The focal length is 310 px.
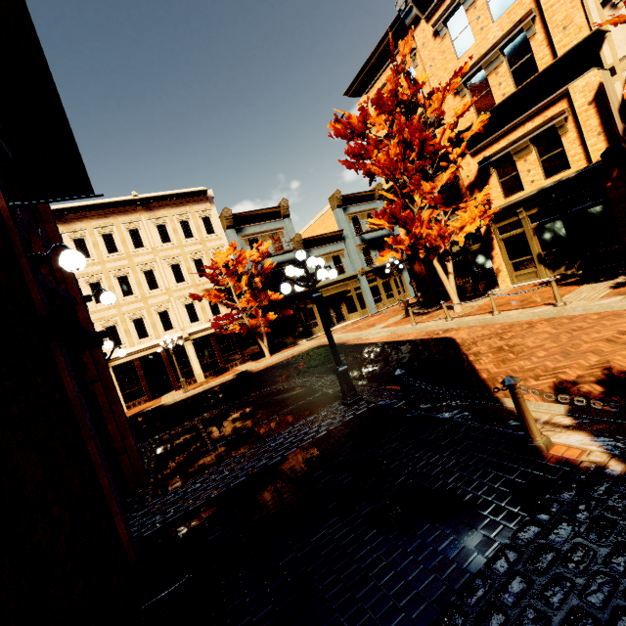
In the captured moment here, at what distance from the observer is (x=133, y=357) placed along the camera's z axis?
20.5m

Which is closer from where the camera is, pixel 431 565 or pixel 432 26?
pixel 431 565

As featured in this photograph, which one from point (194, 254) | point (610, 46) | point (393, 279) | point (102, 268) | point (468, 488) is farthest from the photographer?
point (393, 279)

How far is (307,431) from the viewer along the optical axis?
21.1 ft

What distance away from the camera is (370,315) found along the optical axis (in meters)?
26.9

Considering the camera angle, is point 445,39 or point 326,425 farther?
point 445,39

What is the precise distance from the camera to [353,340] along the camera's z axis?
17.3 metres

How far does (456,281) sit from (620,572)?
18173 mm

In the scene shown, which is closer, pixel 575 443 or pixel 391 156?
pixel 575 443

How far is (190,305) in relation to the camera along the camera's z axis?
2253cm

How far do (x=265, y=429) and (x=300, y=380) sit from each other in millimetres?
4499

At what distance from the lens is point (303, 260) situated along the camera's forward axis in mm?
7121

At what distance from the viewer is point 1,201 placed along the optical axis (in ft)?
13.1

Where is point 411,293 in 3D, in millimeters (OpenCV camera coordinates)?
(9599, -1862, 30562)

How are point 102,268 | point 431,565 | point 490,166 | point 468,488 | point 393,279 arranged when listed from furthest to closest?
point 393,279
point 102,268
point 490,166
point 468,488
point 431,565

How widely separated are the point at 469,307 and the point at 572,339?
752cm

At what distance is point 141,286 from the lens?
21.2 metres

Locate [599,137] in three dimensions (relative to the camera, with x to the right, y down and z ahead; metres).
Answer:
(10.45, -6.41, 11.43)

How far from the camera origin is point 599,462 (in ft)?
10.2

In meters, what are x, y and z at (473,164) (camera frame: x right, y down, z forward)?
(8.08, -7.44, 15.71)

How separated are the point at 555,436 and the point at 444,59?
18.6m

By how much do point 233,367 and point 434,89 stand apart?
792 inches

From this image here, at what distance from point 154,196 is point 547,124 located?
22.4m
